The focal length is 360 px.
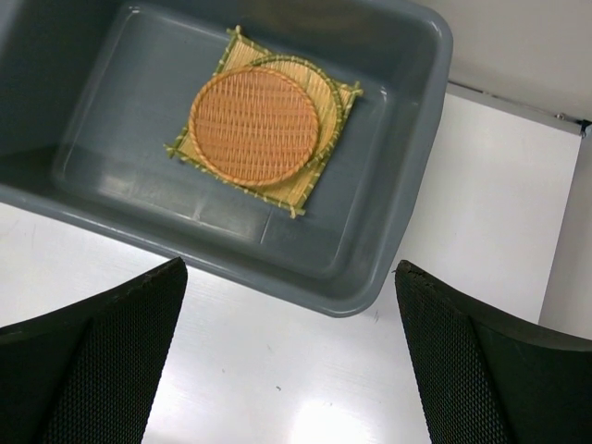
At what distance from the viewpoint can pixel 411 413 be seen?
0.515 metres

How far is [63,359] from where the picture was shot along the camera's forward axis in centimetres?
7.4

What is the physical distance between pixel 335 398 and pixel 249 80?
47.3 centimetres

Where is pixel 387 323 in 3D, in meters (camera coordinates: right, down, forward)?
(0.121, 0.151, 0.527)

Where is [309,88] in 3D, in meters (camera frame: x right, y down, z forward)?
(0.008, -0.193, 0.534)

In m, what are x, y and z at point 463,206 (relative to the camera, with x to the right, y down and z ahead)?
(0.243, -0.019, 0.550)

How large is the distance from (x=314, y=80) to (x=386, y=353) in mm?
412

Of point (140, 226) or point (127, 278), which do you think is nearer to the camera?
point (140, 226)

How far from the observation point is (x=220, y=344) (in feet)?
1.698

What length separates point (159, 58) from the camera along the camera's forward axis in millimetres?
554

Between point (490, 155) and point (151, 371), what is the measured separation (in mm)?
578

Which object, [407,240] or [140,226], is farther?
[407,240]

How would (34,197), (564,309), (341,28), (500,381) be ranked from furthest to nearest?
(564,309), (341,28), (34,197), (500,381)

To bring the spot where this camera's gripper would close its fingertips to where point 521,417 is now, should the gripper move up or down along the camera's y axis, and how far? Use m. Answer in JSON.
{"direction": "down", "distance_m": 0.017}

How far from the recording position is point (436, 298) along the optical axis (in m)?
0.101

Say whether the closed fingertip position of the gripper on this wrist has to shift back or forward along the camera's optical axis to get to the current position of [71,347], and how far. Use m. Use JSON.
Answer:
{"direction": "back", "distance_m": 0.073}

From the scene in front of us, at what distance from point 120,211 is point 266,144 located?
0.234m

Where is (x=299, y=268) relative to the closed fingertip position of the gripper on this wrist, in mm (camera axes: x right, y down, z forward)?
(-1, 52, 373)

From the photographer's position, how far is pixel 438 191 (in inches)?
21.71

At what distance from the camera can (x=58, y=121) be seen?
513 millimetres

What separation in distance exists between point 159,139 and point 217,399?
1.269 feet

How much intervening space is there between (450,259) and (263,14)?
1.452 ft

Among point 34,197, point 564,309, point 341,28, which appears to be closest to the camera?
point 34,197

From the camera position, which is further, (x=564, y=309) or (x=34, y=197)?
(x=564, y=309)

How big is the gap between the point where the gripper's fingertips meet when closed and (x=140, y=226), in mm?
339

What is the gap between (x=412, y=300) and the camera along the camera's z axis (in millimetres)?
124

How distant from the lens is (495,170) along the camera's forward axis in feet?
1.828
